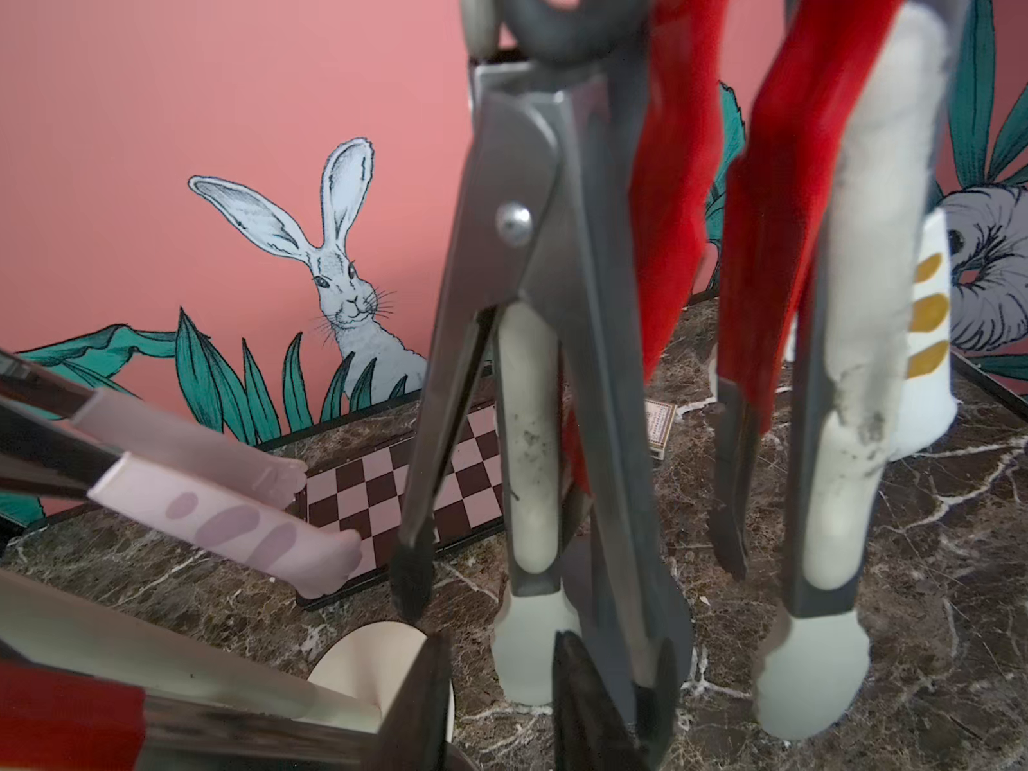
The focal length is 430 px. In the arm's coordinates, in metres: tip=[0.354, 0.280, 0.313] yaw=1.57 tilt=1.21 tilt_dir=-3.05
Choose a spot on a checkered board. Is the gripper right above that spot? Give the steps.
Checkered board: at (352, 496)
Going straight down, the gripper lands at: (593, 762)
Error right in the picture ~ -0.223 m
Error up in the picture ~ 0.208 m
Picture right, in the arm's axes = (cos(yaw), sin(yaw)) = (cos(1.57), sin(1.57)) = (0.001, 1.000)
Picture up, in the arm's axes = (-sin(yaw), cos(yaw)) = (-1.000, 0.001)
Move = error right * picture right + error up * picture up = -0.223 * (0.001, 1.000) + 0.208 * (-1.000, 0.001) = (-0.208, -0.223) m
New position = tip + move = (0.354, 0.280) + (-0.208, -0.223) = (0.146, 0.057) m
Length of the move = sqrt((-0.208)**2 + (-0.223)**2) = 0.305 m
Lined up (within 0.02 m)? 0.305 >= 0.02, so no
